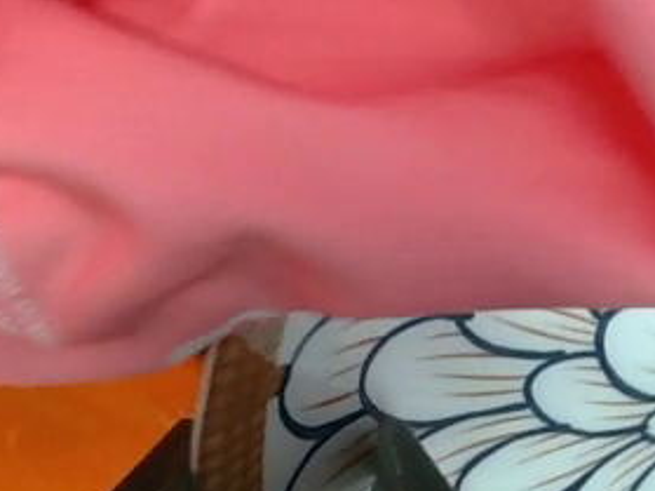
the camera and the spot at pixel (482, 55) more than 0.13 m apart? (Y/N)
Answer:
N
